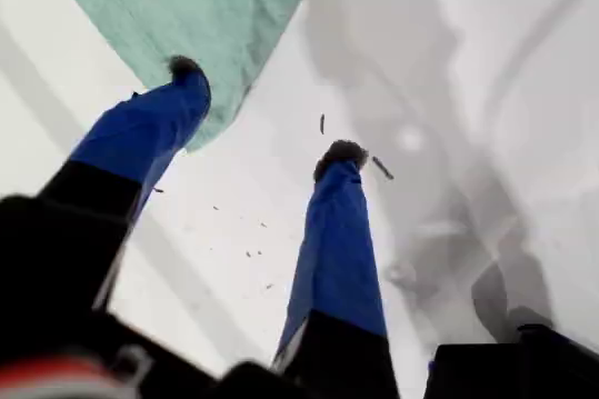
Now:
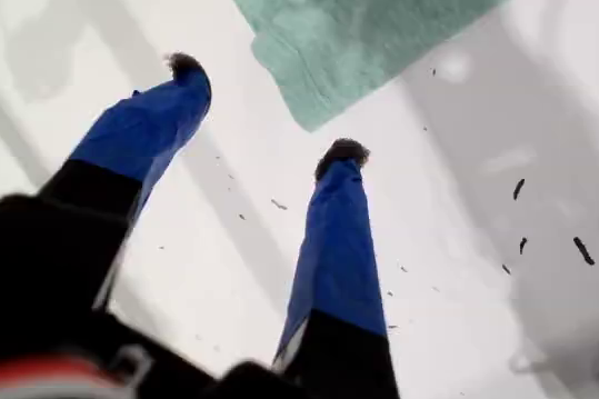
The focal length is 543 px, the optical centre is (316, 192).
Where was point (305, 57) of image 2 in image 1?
[142, 34]
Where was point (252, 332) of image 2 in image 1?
[156, 325]
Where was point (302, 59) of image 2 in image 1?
[140, 36]
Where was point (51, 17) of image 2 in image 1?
out of view
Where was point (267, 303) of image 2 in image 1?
[162, 288]
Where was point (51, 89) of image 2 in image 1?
out of view
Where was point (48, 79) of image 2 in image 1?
out of view
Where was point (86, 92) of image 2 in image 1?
out of view
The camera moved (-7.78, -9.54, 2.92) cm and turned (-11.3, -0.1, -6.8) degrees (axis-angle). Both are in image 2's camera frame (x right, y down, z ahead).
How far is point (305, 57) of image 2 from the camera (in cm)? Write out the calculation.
Same point in image 1: (142, 34)
Lens distortion: small
Without the rotation = (142, 34) rotated by (11.3, 0.1, 6.8) degrees = (156, -113)
Shift in y = -113 − 57 = -170 px
Pixels from centre = -113 − 192 = -305 px
Depth = (focal length × move down − pixels from centre × move ahead) ÷ shift = (543 × (-9.54) − (-305) × 2.92) ÷ (-170) = (-5180.22 − (-890.6)) ÷ (-170) = -4289.62 ÷ (-170) = 25.2 cm
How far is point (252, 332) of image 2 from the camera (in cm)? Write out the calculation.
Same point in image 1: (156, 325)
Lens distortion: small
Without the rotation = (156, 325) rotated by (11.3, 0.1, 6.8) degrees = (153, 196)
Shift in y = 196 − 332 = -136 px
Pixels from centre = 196 − 192 = 4 px
Depth = (focal length × move down − pixels from centre × move ahead) ÷ shift = (543 × (-9.54) − 4 × 2.92) ÷ (-136) = (-5180.22 − 11.68) ÷ (-136) = -5191.9 ÷ (-136) = 38.2 cm
